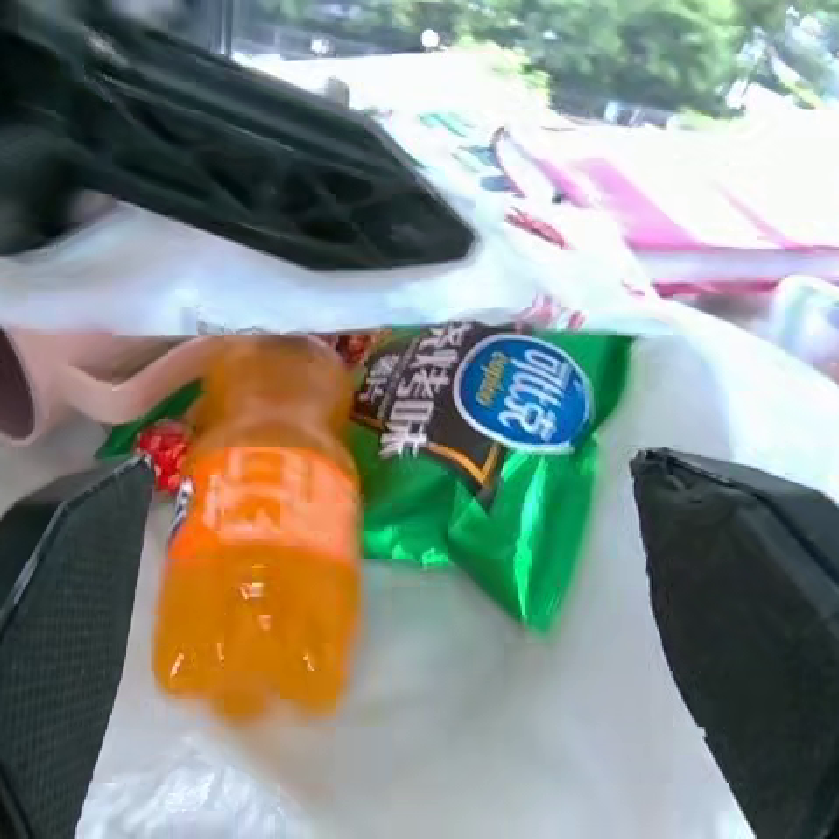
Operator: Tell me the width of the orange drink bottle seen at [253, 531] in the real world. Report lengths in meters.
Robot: Somewhere near 0.048 m.
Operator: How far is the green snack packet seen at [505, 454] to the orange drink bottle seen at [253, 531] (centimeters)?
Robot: Around 7.7 cm.
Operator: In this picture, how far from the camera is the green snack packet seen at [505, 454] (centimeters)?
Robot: I'd estimate 20.1 cm.
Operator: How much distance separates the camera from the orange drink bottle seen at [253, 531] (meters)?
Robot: 0.174 m.
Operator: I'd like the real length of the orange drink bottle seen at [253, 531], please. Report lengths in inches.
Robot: I'd say 4.5 in.
